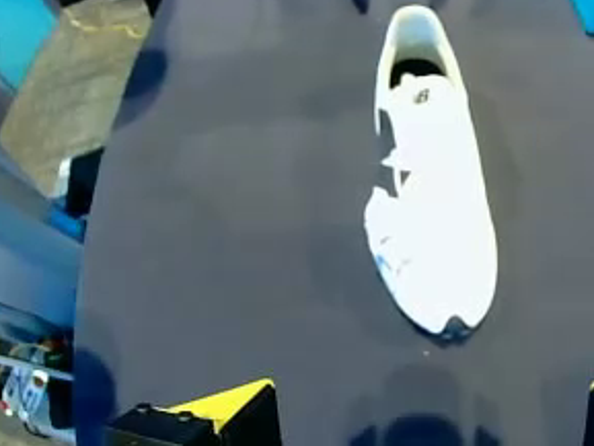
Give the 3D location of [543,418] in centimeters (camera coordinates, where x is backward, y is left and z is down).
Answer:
(-30.0, -20.1, 17.2)

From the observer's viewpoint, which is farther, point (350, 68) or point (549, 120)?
point (350, 68)

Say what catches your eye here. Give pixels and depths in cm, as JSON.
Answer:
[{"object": "shoe", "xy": [430, 177], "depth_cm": 32.1}]

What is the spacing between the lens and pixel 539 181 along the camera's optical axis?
14.84 inches

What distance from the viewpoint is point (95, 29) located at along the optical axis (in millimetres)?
2089

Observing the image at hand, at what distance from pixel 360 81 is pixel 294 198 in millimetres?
159

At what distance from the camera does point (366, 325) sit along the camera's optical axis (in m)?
0.38

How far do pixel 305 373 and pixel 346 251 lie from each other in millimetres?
119

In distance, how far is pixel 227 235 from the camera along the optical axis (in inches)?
17.65

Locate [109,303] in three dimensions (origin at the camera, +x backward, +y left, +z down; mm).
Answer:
(-461, 221, 86)

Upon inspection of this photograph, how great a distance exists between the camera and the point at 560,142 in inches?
15.18

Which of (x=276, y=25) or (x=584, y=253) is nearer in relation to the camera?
(x=584, y=253)

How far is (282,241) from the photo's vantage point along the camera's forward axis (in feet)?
1.40

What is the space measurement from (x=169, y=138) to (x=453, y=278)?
0.38m

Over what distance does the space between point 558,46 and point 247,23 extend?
0.42 metres

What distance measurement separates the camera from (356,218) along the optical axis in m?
0.41

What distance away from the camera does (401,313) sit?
0.37 m

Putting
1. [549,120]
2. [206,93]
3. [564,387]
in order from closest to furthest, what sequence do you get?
[564,387]
[549,120]
[206,93]
